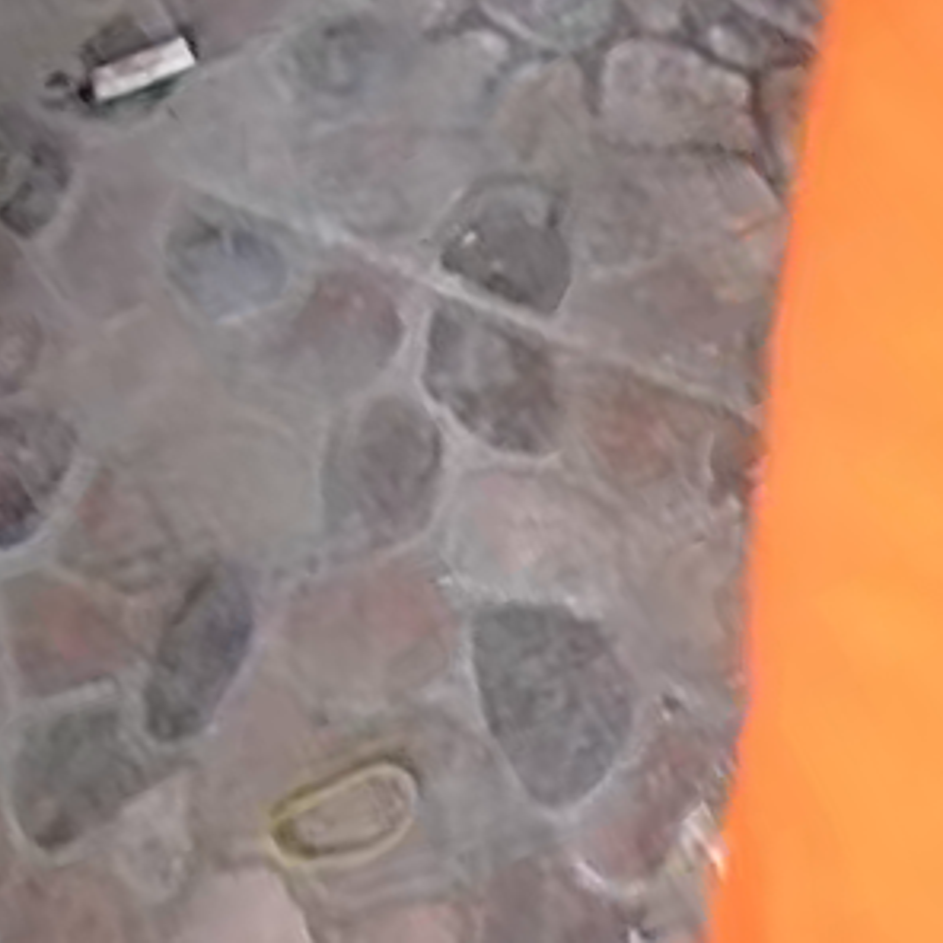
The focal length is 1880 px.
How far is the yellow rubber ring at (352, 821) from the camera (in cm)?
45.9
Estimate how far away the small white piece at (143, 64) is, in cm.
55.9
